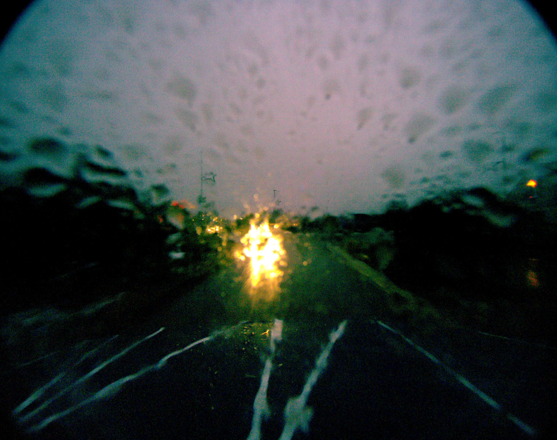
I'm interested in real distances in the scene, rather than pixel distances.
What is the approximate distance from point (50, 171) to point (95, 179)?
6.84 ft

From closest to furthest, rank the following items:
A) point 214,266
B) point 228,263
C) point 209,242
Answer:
point 214,266, point 228,263, point 209,242

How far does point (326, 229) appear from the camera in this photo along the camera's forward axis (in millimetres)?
22266

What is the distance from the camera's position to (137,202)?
1535cm

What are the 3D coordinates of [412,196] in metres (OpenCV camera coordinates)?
(2.91, -0.55, 4.29)

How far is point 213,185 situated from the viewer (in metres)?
19.6

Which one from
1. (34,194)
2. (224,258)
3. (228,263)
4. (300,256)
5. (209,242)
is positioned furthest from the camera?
(34,194)

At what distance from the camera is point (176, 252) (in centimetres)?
1120

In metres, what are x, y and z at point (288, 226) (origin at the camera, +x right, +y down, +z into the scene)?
(1.20, 0.59, 25.88)

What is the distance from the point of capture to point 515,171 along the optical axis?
31.2ft

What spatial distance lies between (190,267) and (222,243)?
7285 millimetres

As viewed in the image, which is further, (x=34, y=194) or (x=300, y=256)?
(x=34, y=194)

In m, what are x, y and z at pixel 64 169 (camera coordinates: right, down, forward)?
(-13.44, -3.26, 12.22)

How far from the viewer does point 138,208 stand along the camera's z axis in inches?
589

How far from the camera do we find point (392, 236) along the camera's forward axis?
14.9 feet

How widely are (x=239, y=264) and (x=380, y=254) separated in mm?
5784

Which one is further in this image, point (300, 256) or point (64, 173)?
point (64, 173)

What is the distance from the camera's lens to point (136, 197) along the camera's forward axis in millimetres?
14441

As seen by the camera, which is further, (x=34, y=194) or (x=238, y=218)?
(x=238, y=218)

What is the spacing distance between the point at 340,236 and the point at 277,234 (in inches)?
289

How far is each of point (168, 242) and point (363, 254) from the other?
34.1 feet

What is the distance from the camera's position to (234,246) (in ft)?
40.5

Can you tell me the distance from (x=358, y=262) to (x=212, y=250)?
277 inches
